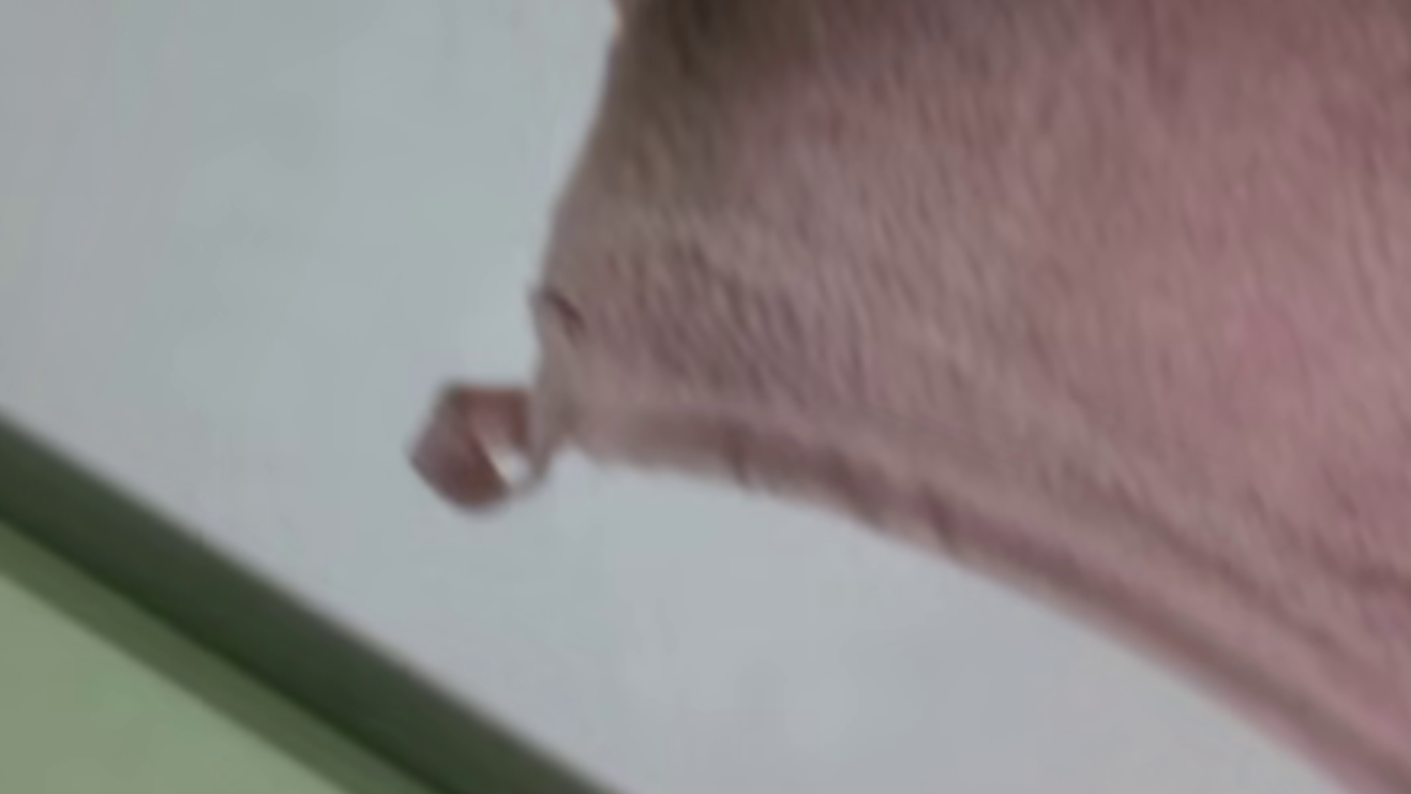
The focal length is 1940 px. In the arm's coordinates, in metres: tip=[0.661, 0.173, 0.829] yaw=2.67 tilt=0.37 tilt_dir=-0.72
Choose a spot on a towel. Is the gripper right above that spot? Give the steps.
Towel: pixel (1129, 17)
Spot straight below the gripper: (936, 230)
Gap right in the image: about 0.016 m
Gap up in the image: about 0.023 m
Image right, in the arm's axes = (cos(yaw), sin(yaw)) = (cos(2.67), sin(2.67)) = (-0.891, 0.454)
Image up, in the arm's axes = (-sin(yaw), cos(yaw)) = (-0.454, -0.891)
Move = gap right * image right + gap up * image up = 0.016 * (-0.891, 0.454) + 0.023 * (-0.454, -0.891) = (-0.025, -0.013) m
Goal = tip + move = (0.661, 0.173) + (-0.025, -0.013) = (0.636, 0.160) m
Length of the move = sqrt((-0.025)^2 + (-0.013)^2) = 0.028 m
Lined up (within 0.02 m)? 0.028 >= 0.02, so no
